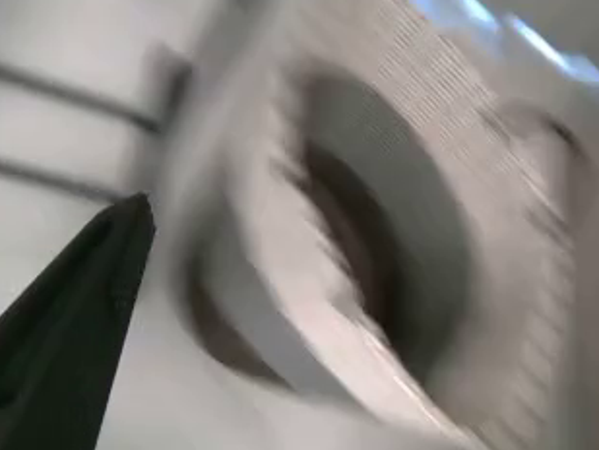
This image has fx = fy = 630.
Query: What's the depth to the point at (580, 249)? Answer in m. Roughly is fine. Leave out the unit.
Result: 1.34
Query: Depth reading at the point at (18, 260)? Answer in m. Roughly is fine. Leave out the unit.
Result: 0.92
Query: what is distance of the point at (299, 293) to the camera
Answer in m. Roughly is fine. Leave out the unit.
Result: 0.66
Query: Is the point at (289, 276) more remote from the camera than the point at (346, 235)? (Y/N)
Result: N.
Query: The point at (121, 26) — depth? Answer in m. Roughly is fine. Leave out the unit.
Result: 1.10
